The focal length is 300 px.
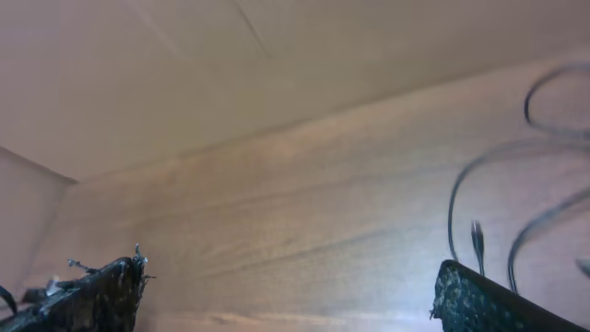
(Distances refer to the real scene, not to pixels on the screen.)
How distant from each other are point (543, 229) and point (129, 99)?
0.72 m

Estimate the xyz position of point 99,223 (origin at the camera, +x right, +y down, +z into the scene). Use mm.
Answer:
(-527, 161, 809)

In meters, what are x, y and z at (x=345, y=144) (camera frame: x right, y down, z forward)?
(0.100, -0.038, 0.567)

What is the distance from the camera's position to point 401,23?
1.454 feet

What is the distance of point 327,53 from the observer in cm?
49.4

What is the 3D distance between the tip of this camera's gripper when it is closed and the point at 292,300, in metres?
0.42

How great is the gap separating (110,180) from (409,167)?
2.747 feet

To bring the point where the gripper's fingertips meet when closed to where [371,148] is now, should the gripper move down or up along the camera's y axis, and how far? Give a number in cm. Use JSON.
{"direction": "up", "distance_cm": 6.5}

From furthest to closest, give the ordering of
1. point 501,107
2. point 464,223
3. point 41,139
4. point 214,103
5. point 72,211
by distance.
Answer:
point 72,211, point 41,139, point 214,103, point 501,107, point 464,223

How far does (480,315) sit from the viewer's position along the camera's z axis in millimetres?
75

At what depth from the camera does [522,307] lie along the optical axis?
65 mm

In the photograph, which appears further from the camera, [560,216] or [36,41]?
[36,41]

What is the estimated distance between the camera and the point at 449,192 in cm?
44.4

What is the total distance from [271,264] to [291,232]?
0.06 m

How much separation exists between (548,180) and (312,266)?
35.3 centimetres

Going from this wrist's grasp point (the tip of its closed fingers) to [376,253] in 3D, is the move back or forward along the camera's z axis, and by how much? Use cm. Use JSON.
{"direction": "forward", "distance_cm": 35.6}

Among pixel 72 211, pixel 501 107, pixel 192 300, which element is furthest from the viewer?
pixel 72 211

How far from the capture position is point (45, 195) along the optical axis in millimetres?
929

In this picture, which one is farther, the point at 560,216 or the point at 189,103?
the point at 189,103

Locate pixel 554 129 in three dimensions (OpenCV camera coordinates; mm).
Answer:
(372, -50, 420)

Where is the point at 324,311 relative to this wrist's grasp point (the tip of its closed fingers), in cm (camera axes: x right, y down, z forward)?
(4.9, 18.4, 35.0)

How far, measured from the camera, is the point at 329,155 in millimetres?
572

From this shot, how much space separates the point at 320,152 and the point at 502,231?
316 mm

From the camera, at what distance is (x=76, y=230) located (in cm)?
84.6

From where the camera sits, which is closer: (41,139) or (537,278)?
(537,278)

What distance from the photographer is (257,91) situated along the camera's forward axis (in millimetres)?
576

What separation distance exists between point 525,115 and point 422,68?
6.71 inches
